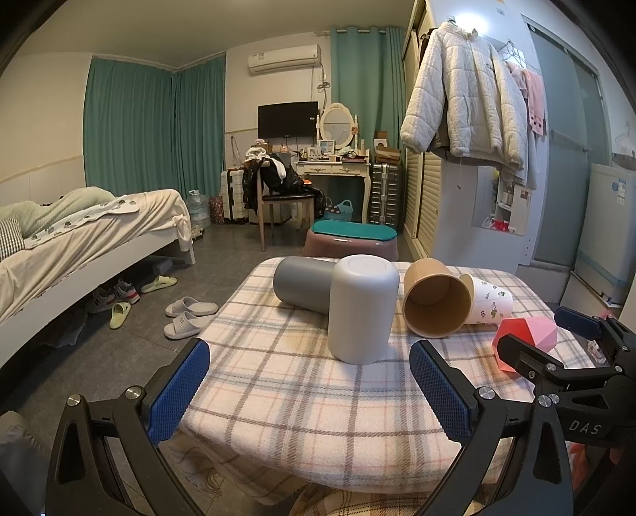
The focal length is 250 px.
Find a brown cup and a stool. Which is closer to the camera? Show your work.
Brown cup: pixel (436, 307), depth: about 32.0 cm
Stool: pixel (330, 239), depth: about 81.1 cm
Comparison: 32.0 < 81.1
Answer: brown cup
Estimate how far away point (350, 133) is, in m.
2.340
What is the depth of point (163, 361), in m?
0.856
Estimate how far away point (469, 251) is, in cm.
115.4
